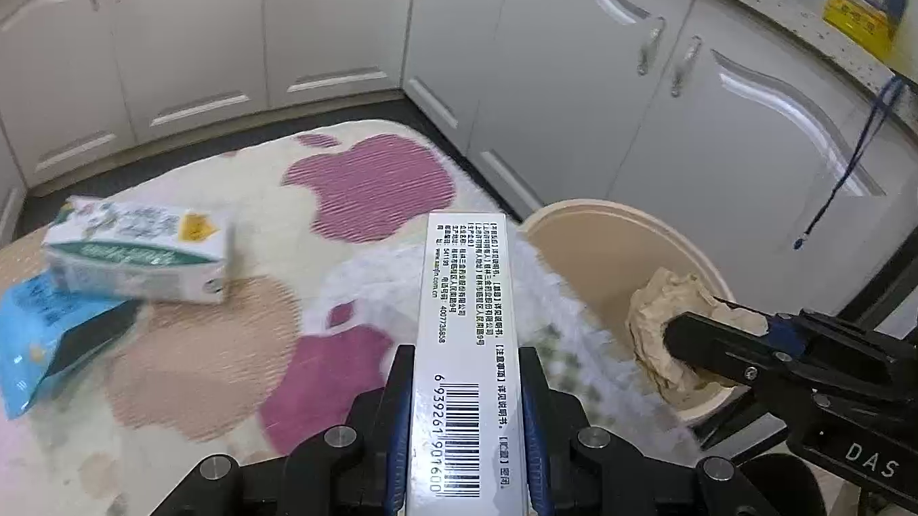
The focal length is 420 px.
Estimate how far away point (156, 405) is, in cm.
16.8
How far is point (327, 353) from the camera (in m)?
0.21
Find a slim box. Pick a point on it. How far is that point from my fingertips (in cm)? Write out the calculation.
Where the fingertips would meet: at (465, 370), depth ≈ 13.1 cm
Slim box: at (465, 470), depth ≈ 8.8 cm
Forward = object depth - fingertip depth = 8.8 - 13.1 = -4.3 cm
Right of the fingertips ≈ 0.0 cm
Down from the fingertips ≈ 1.3 cm
Distance = √(forward² + right² + down²) = √((-4.3)² + 0.0² + 1.3²) = 4.5 cm
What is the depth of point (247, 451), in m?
0.17
